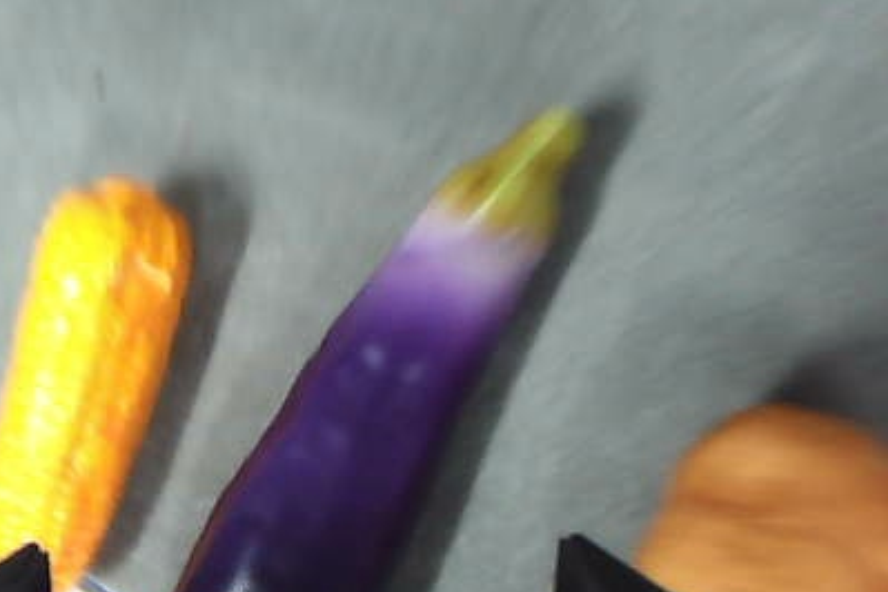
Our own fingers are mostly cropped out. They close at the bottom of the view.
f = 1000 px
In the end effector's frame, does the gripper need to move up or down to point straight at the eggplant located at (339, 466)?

down

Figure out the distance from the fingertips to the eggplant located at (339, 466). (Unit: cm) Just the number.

12.6

